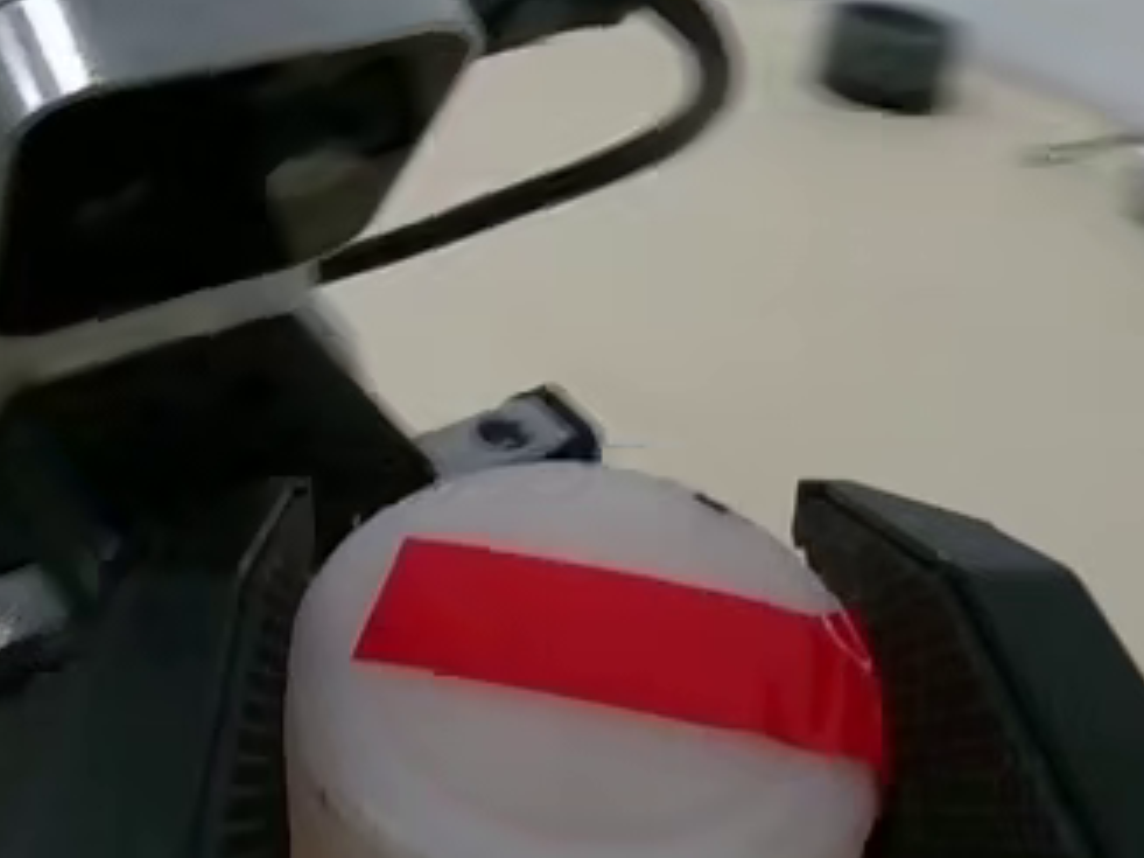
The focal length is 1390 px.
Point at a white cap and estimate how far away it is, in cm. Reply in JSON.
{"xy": [585, 733], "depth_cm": 8.1}
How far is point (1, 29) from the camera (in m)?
0.105
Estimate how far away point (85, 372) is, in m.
0.156
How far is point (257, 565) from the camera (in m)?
0.084
